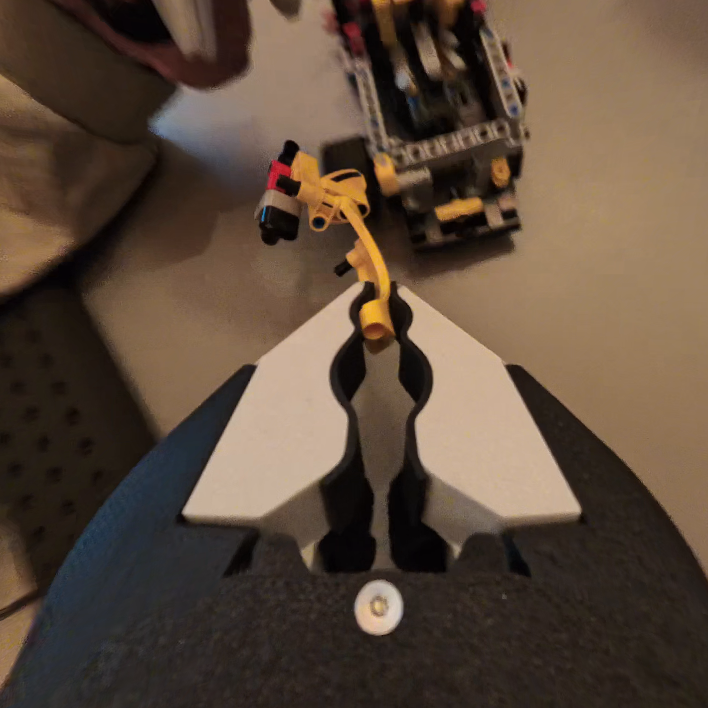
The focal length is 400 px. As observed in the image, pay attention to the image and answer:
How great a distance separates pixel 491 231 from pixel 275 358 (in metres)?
0.147

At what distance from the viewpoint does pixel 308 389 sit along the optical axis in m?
0.090

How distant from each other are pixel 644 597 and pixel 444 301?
17.4 centimetres

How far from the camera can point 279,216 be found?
160mm

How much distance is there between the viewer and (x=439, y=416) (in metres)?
0.081

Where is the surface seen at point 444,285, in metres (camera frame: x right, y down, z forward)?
(0.051, -0.038, 0.217)

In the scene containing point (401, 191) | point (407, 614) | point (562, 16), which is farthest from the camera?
point (562, 16)

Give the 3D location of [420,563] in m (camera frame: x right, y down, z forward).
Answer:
(0.033, 0.100, 0.197)

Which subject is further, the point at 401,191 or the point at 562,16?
the point at 562,16

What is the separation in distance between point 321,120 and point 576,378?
0.226 metres

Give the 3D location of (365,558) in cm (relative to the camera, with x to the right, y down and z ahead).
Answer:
(0.7, 10.1, 20.6)

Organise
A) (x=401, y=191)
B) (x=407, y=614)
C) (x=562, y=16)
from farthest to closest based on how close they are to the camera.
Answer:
(x=562, y=16) → (x=401, y=191) → (x=407, y=614)

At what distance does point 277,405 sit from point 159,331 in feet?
0.714

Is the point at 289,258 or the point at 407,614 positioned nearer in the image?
the point at 407,614

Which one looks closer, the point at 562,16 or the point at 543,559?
the point at 543,559

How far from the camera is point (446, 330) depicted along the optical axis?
0.346ft

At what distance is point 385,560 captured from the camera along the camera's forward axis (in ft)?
0.664

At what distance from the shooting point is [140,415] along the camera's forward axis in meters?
0.261

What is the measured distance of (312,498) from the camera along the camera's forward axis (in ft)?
0.229

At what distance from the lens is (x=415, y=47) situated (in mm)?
202

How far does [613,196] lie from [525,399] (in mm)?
176

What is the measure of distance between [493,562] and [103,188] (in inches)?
12.32

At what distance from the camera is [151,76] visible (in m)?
0.234
